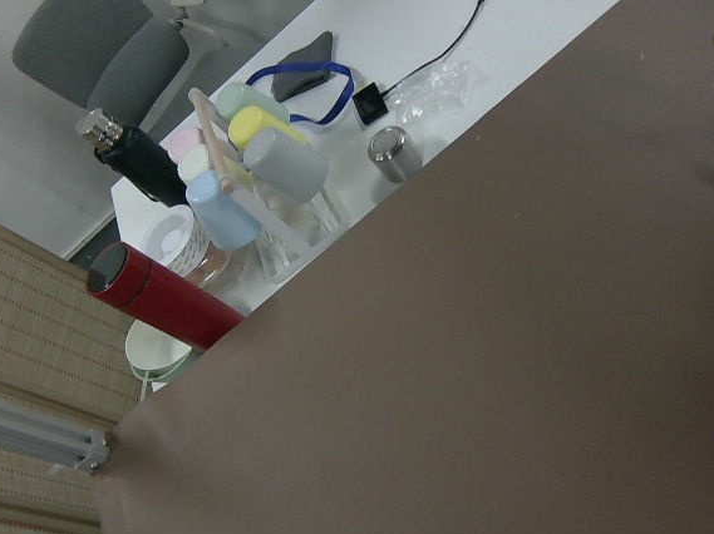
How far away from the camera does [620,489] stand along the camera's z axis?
1.188ft

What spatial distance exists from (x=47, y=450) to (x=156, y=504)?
134 millimetres

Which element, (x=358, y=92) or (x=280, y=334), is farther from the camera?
(x=358, y=92)

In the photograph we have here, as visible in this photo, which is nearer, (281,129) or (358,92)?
(281,129)

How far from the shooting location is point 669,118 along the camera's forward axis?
474mm

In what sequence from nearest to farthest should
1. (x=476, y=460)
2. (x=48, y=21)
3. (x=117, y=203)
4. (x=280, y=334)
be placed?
(x=476, y=460) → (x=280, y=334) → (x=117, y=203) → (x=48, y=21)

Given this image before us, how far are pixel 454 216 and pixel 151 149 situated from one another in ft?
1.64

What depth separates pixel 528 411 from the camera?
417 millimetres

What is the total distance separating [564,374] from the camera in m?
0.42

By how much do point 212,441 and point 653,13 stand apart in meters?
0.58

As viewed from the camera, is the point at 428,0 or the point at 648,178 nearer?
the point at 648,178

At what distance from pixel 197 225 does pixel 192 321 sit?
188 millimetres

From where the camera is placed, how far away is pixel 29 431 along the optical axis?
0.58 metres

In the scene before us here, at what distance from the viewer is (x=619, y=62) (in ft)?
1.74

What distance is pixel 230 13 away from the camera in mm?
2163

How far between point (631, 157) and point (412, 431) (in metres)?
0.28

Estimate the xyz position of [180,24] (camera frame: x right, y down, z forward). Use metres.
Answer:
(-0.617, -0.847, 2.038)

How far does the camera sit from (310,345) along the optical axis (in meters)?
0.56

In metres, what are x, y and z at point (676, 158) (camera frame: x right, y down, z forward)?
(0.250, -0.085, 0.452)

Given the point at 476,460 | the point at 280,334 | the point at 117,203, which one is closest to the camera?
the point at 476,460

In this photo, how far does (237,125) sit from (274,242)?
0.547ft

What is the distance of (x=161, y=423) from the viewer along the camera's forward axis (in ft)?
2.03

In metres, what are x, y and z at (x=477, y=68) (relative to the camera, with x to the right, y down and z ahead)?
(0.162, -0.268, 0.784)
